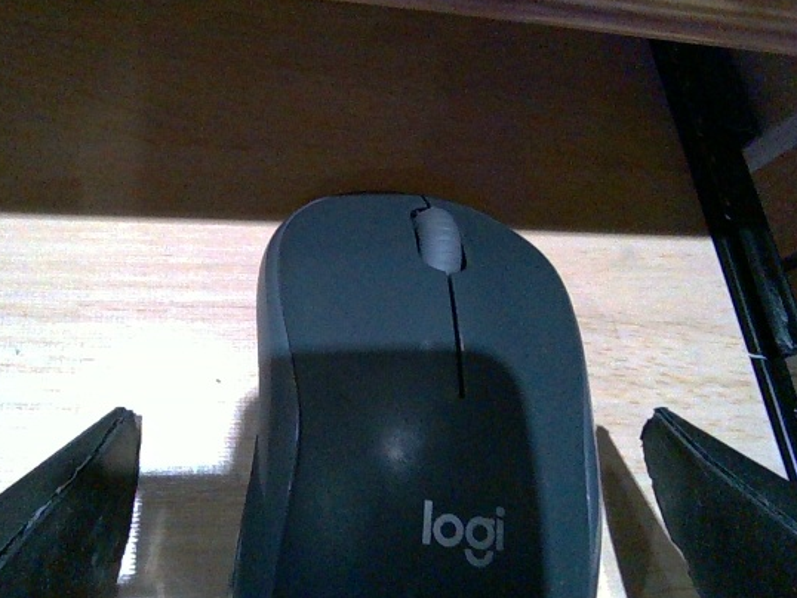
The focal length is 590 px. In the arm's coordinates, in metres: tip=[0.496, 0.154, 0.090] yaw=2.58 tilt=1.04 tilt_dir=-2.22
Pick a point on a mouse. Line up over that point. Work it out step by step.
Mouse: pixel (422, 498)
Spot straight below the gripper: (383, 433)
Offset right in the picture ≈ 0.001 m
Offset up in the picture ≈ -0.013 m
Picture right, in the arm's axes = (cos(yaw), sin(yaw)) = (cos(2.58), sin(2.58)) = (-0.846, 0.533)
Picture up, in the arm's axes = (-sin(yaw), cos(yaw)) = (-0.533, -0.846)
Move = offset right × picture right + offset up × picture up = 0.001 × (-0.846, 0.533) + (-0.013) × (-0.533, -0.846) = (0.006, 0.012) m
New position = tip + move = (0.496, 0.154) + (0.006, 0.012) = (0.502, 0.166) m
Length of the move = √(0.006² + 0.012²) = 0.013 m
Lined up to begin with (within 0.02 m)? 0.013 < 0.02, so yes
